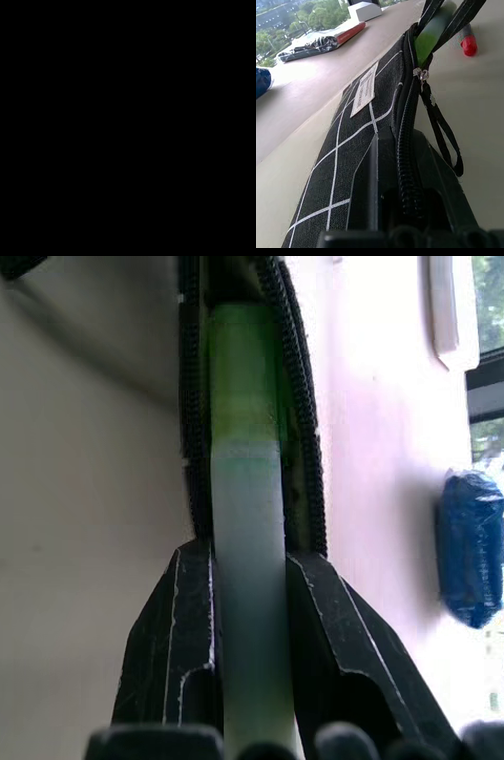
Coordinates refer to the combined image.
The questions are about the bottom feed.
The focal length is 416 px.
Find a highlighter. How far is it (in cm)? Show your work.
Location: (247, 518)
Opposite edges: (213, 532), (283, 528)
Span in pixels = √((283 − 213)² + (532 − 528)²) = 70 px
Actual span ≈ 1.4 cm
Depth = focal length × actual span / span in pixels = 416 × 1.4 / 70 = 8.3 cm
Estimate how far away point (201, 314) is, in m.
0.098
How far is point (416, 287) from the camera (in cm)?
43.1
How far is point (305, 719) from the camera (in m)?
0.070
